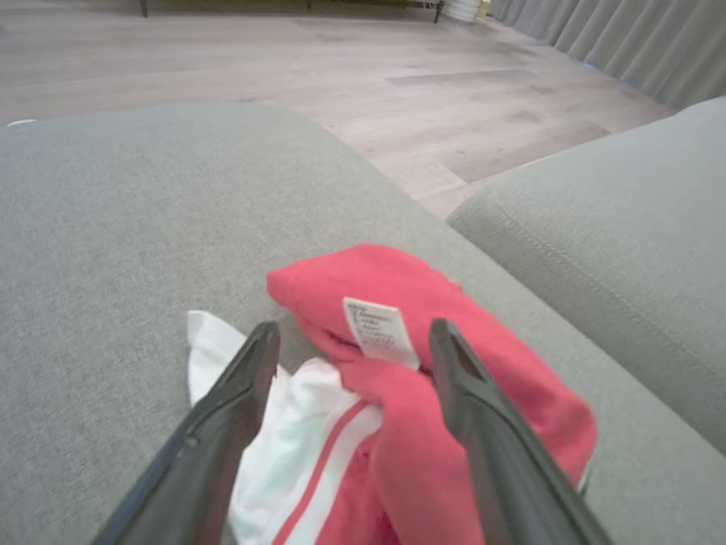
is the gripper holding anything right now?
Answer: doesn't look like it, jaws are open over the red and white fabric
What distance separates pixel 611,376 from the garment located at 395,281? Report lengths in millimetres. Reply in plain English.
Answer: That's roughly 192 millimeters.
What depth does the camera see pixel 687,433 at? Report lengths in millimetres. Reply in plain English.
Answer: It's about 231 millimeters away.
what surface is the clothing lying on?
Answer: grey upholstered seat, looks like a sofa
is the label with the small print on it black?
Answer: No, the label is white with small dark print.
